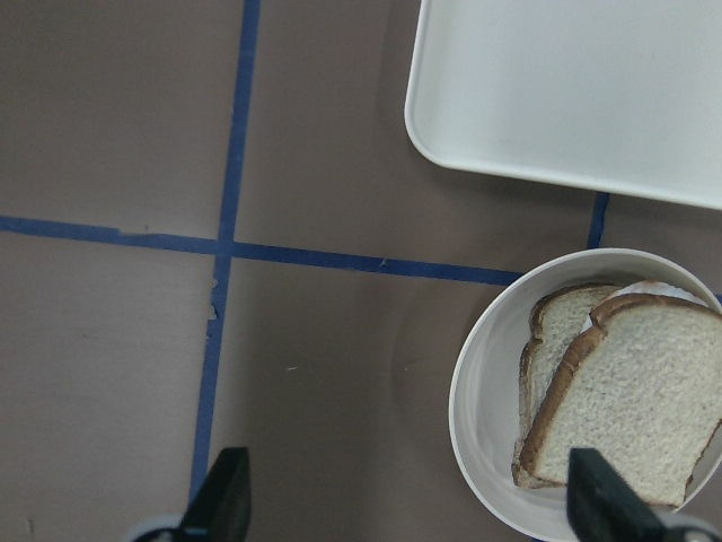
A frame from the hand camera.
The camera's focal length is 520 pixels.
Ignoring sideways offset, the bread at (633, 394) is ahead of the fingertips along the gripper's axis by 6 inches.
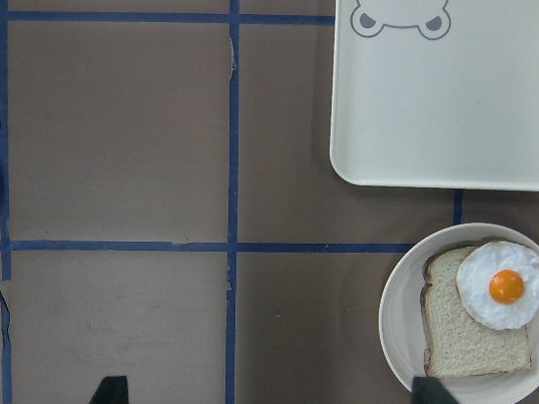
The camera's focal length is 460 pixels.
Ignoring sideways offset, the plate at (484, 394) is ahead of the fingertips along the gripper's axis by 12 inches.
